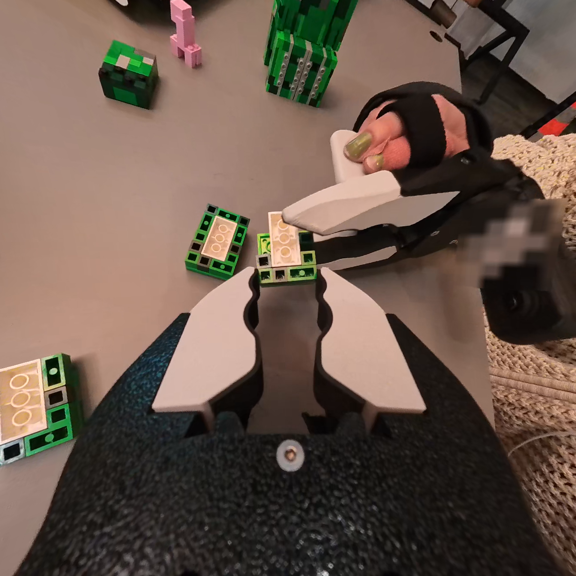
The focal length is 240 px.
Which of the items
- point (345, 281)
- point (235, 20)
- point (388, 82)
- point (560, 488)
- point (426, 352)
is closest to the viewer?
point (426, 352)

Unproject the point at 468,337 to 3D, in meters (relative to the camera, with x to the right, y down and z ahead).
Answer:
(0.180, 0.049, 0.241)

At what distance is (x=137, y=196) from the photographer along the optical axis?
0.586 ft

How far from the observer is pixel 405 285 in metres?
0.238

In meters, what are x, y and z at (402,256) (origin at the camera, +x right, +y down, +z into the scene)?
(0.090, -0.025, 0.190)

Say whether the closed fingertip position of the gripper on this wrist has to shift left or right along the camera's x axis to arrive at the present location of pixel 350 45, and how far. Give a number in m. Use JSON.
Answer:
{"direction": "right", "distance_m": 0.098}

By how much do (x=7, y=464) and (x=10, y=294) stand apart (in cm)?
8.5

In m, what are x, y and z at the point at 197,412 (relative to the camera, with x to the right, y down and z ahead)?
(-0.023, 0.032, 0.062)

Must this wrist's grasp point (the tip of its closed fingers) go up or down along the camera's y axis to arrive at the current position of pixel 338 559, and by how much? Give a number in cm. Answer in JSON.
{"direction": "down", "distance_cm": 5.1}

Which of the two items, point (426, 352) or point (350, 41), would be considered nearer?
point (426, 352)

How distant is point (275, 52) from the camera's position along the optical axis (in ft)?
0.787

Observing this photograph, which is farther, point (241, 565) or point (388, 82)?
point (388, 82)

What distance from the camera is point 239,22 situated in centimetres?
30.1

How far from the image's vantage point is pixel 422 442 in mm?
56

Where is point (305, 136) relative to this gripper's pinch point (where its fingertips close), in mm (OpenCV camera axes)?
(20, -158, 123)

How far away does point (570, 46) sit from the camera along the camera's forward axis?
8.415 feet

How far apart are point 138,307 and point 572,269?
25.4 cm

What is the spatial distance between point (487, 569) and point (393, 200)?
117mm

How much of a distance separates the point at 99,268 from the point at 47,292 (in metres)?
0.028

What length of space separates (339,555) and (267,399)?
5.02 inches

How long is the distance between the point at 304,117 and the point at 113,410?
32.1cm

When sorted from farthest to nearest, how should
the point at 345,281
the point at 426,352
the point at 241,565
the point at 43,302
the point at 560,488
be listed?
the point at 560,488
the point at 43,302
the point at 345,281
the point at 426,352
the point at 241,565

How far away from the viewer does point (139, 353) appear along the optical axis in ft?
0.475

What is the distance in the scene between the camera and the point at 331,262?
0.515ft

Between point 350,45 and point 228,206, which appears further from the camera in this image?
point 350,45

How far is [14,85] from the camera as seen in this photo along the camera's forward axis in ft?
0.580

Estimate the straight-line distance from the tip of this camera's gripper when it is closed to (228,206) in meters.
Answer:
0.097
